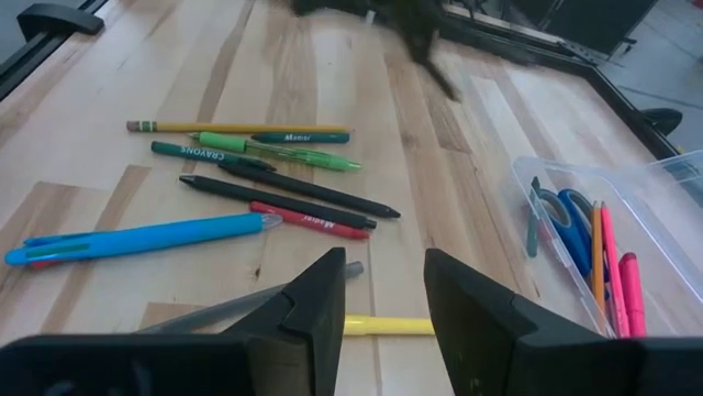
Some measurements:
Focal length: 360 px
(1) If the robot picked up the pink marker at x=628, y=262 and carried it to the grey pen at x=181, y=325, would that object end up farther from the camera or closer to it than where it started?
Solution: closer
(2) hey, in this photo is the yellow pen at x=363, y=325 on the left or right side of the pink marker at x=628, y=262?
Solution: left
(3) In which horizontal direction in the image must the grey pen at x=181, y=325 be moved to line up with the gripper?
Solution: right
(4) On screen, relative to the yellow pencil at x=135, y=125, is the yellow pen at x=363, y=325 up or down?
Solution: down
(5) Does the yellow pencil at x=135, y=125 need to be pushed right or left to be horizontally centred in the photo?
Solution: right
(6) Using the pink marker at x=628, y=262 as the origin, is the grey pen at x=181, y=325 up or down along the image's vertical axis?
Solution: down
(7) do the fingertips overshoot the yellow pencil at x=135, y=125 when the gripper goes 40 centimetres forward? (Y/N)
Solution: Y
